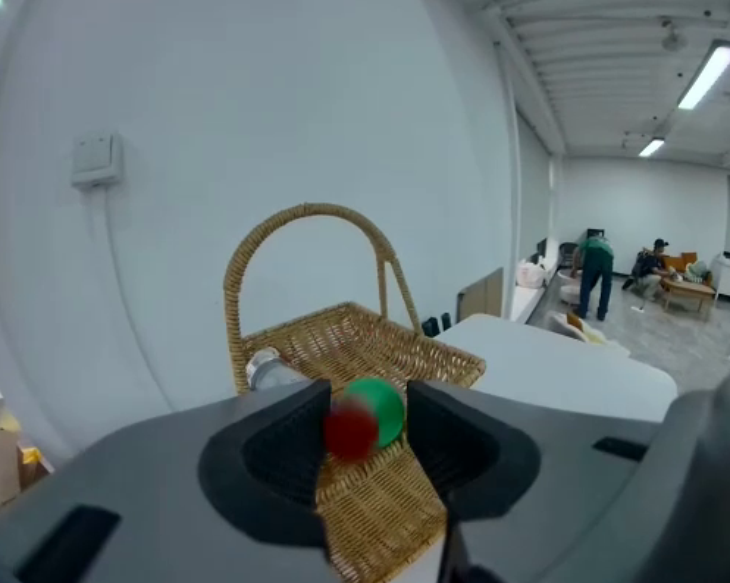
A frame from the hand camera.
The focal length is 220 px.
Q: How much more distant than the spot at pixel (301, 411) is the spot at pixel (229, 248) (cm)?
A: approx. 30.3 cm
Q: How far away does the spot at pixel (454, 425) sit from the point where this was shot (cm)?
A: approx. 6.6 cm
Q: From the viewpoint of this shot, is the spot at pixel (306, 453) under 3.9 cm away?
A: no
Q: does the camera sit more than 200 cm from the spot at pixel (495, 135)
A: no
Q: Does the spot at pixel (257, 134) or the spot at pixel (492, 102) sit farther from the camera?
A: the spot at pixel (492, 102)
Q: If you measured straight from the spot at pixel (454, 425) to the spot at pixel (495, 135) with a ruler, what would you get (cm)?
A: approx. 151.9 cm
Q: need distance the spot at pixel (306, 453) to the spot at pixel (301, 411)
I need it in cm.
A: approx. 1.9 cm
